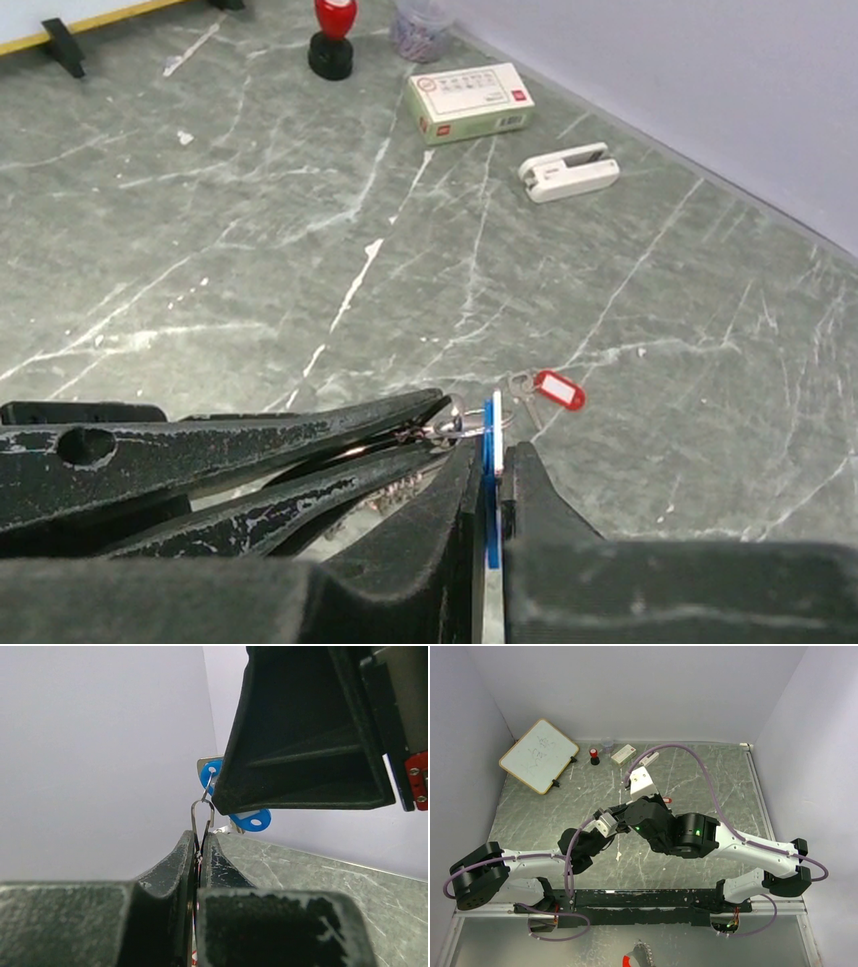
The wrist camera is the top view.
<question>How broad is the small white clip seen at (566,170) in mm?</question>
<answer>43</answer>
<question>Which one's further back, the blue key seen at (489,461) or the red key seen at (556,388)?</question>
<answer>red key</answer>
